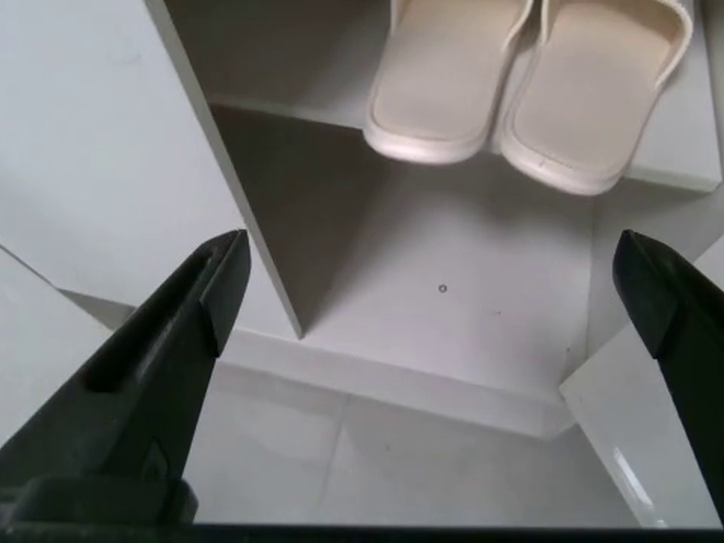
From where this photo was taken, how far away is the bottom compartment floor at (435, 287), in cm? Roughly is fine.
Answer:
48 cm
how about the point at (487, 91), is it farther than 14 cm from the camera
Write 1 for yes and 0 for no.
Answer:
1
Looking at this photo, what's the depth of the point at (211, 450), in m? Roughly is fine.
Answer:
0.59 m
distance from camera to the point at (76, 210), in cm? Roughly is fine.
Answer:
35 cm
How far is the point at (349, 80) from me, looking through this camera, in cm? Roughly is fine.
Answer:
32 cm
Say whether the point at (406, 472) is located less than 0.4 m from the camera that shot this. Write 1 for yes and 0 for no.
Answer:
0
